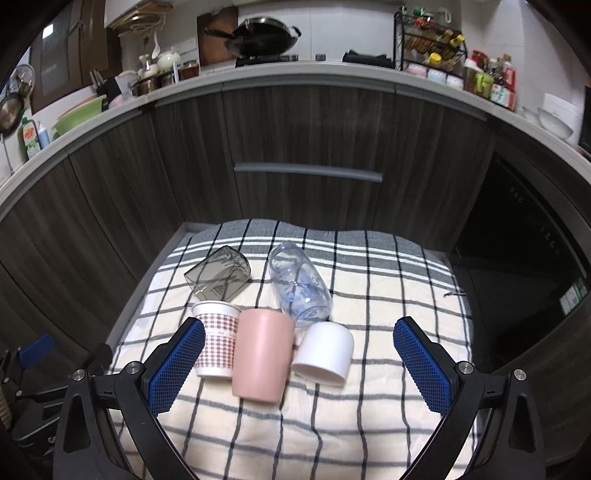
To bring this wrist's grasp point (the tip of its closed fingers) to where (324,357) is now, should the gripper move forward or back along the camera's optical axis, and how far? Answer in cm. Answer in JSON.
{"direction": "forward", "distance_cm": 9.7}

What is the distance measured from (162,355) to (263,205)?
3.105 feet

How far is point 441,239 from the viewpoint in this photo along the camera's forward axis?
89.2cm

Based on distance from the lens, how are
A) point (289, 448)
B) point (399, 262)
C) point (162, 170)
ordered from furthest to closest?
point (162, 170) > point (399, 262) > point (289, 448)

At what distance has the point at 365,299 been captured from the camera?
1.155 ft

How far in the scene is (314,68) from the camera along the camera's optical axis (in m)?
0.53

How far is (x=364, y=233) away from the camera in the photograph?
0.46 m

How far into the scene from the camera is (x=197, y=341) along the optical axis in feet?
0.33

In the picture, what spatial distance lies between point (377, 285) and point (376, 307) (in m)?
0.04

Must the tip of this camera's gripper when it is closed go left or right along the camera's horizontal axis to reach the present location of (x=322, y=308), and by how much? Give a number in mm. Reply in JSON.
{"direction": "right", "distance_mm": 31}

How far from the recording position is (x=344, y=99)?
60.6 centimetres

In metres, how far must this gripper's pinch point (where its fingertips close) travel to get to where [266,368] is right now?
0.14

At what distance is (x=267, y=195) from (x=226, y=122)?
0.36m

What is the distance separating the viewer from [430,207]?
0.81 m

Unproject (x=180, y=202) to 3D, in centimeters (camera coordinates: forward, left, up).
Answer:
(106.2, 62.0, 26.7)

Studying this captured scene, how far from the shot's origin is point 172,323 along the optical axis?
32.0cm

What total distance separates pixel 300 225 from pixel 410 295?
0.72 meters

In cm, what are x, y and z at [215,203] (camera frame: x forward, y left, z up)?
(102.5, 39.8, 24.3)

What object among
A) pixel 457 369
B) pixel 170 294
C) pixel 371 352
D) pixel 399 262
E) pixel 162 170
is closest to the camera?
pixel 457 369

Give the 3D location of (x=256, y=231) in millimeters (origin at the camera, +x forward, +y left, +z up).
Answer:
(475, 88, 47)

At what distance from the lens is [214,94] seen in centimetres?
64.3

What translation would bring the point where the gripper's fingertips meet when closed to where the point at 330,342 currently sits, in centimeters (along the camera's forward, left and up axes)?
(11.3, -3.4, -6.3)

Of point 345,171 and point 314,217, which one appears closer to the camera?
point 345,171

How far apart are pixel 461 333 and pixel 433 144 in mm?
646

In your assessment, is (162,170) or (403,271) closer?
(403,271)

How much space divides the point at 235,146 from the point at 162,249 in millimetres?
635

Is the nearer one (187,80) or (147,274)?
(187,80)
